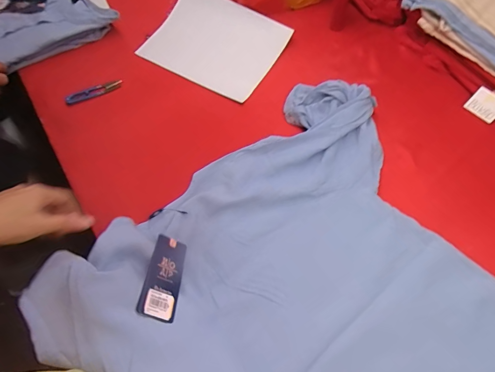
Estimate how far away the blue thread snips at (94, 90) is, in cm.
65.0
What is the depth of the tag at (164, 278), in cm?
45.8
